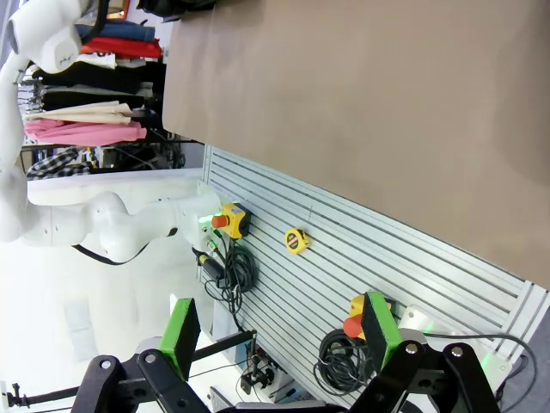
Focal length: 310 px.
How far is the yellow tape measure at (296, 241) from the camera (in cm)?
74.9
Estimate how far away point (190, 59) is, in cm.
79.9
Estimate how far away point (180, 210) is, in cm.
91.3
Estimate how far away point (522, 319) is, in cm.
36.6
